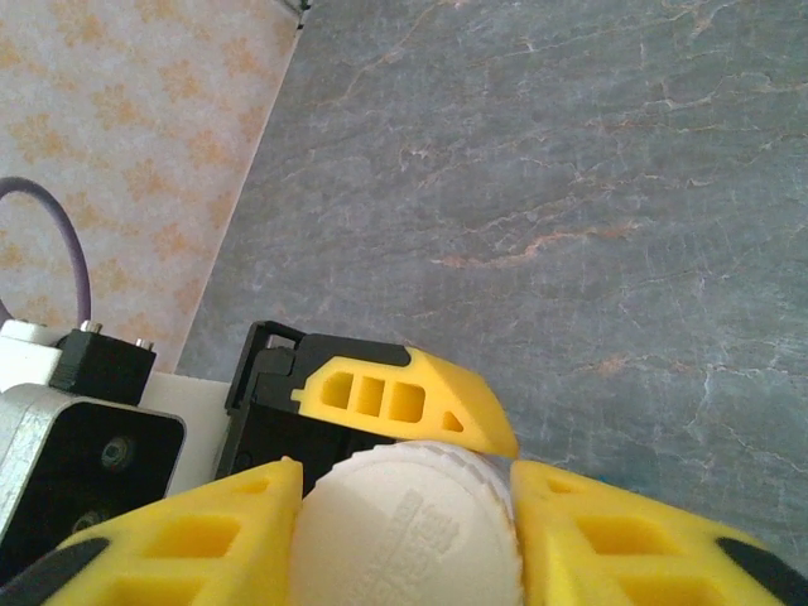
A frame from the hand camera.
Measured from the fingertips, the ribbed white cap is 1.5 cm away.
